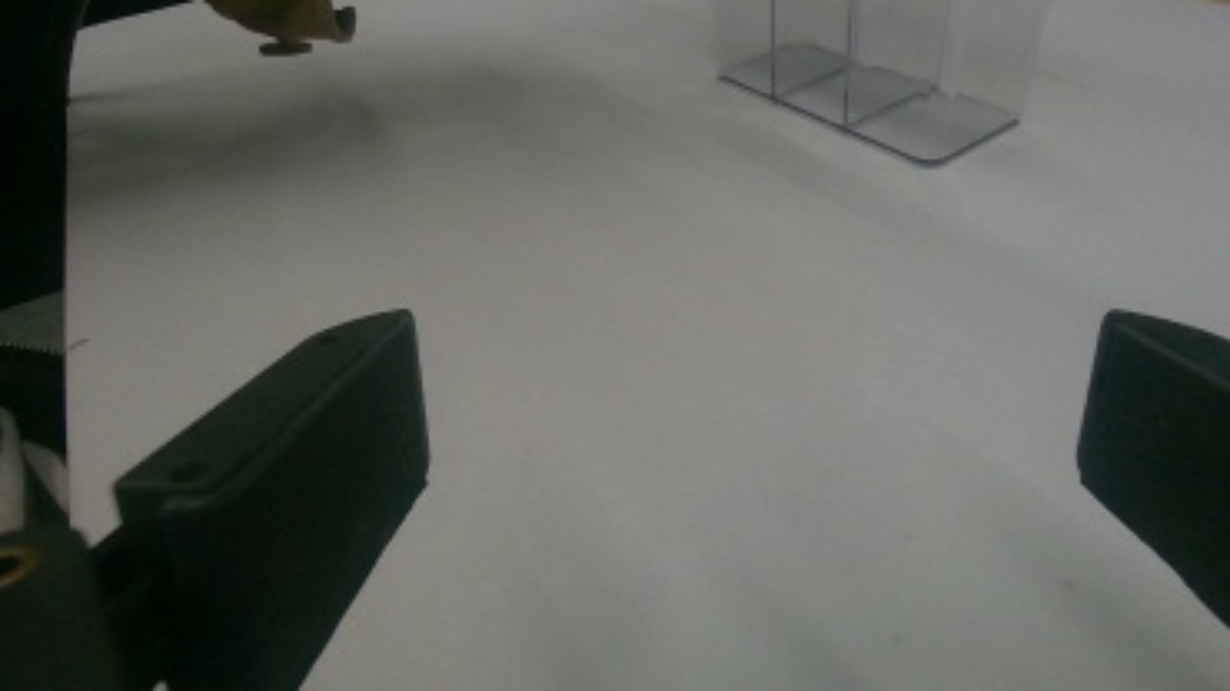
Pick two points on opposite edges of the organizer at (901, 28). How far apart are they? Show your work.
True span: about 12.9 cm
Opposite edges: (716, 28), (1038, 28)
Span in pixels = 1038 - 716 = 322 px
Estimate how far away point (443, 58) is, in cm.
39.0
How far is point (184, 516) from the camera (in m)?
0.053
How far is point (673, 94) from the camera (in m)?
0.330
